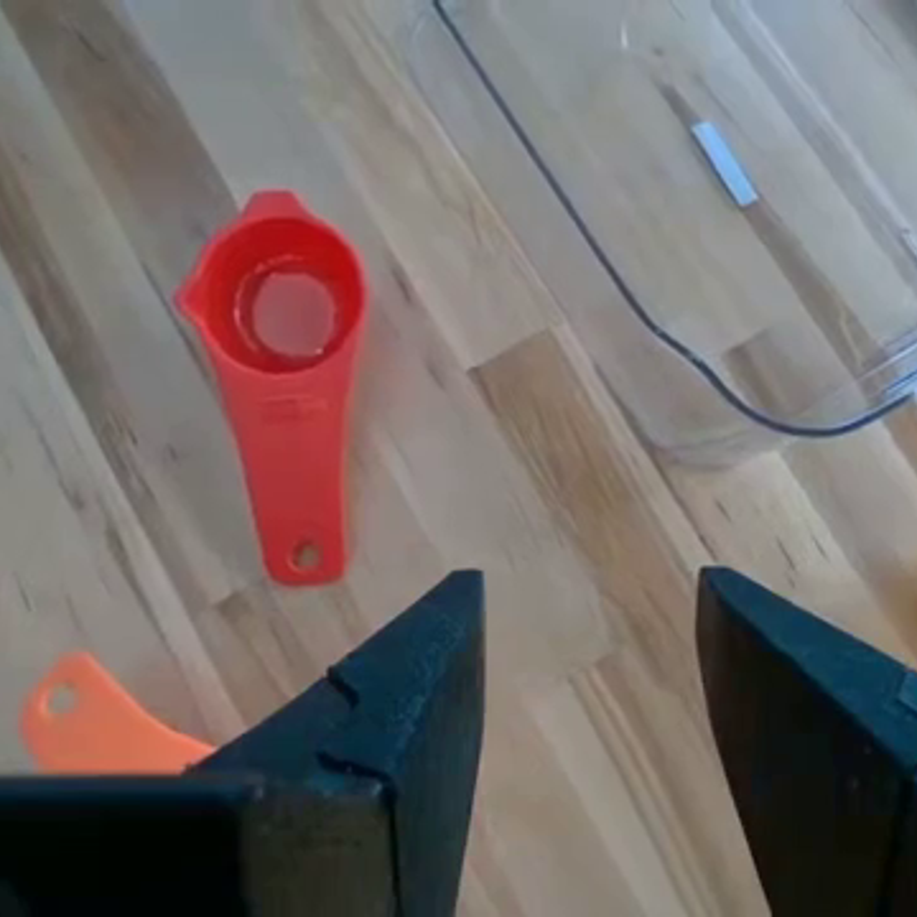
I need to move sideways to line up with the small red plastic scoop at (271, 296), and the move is 0.106 m to the left.
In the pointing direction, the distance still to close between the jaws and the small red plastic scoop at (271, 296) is 0.218 m.
